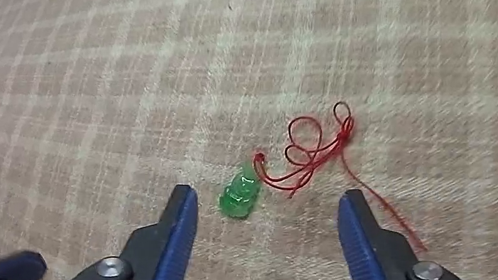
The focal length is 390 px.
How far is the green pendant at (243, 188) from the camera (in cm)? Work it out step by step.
Actual span ≈ 2.7 cm
Opposite edges: (227, 217), (254, 171)
Span in the image = √((254 - 227)² + (217 - 171)²) = 53 px
Distance from the camera = focal length · actual span / span in the image = 390 · 2.7 / 53 = 19.9 cm
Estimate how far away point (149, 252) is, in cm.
8.3
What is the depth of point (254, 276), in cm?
16.7
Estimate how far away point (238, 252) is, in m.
0.176
